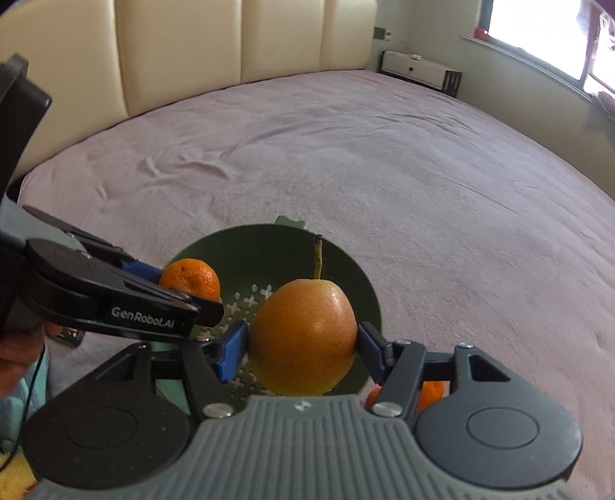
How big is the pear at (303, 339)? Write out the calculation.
Real size ≈ 5.9 cm
Edges: (265, 387), (343, 291)
Size in the image = sqrt((343 - 265)^2 + (387 - 291)^2) = 124 px
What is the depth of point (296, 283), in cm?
13.9
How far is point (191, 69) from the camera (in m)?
0.79
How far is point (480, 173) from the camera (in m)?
0.60
